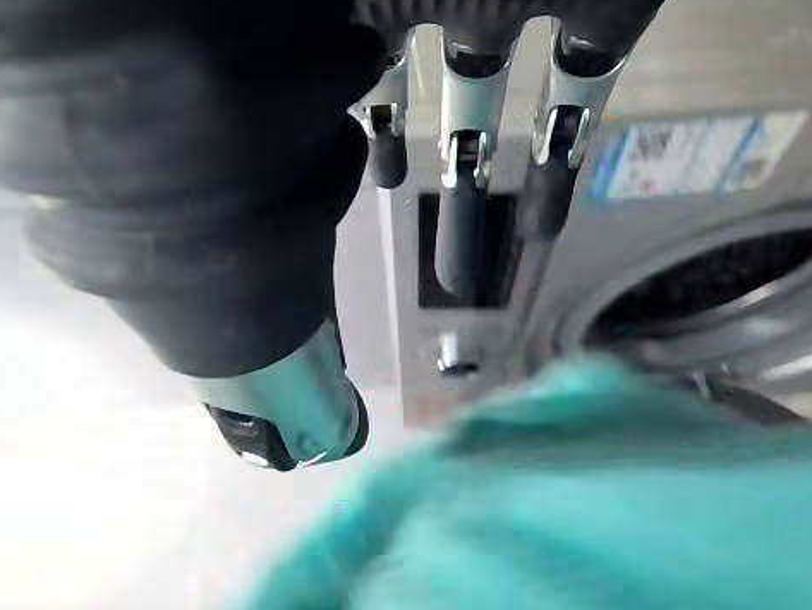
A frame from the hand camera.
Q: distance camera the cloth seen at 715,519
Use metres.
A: Approximately 0.066 m.
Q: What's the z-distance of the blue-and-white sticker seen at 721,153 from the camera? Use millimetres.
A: I'd say 344 mm.
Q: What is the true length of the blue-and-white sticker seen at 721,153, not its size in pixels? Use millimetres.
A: 125 mm.
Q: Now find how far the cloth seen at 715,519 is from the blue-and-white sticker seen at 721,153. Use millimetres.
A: 348 mm or so.
